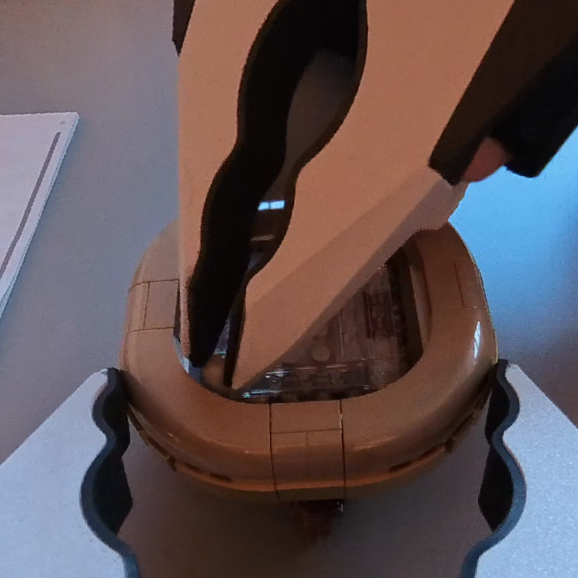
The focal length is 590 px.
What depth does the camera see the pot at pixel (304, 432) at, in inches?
5.0
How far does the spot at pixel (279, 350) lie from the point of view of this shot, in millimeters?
130
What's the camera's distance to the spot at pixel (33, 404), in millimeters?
204
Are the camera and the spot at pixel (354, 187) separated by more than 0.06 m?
yes
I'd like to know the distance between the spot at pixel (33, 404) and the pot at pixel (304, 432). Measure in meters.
0.119
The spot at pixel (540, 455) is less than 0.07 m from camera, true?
no
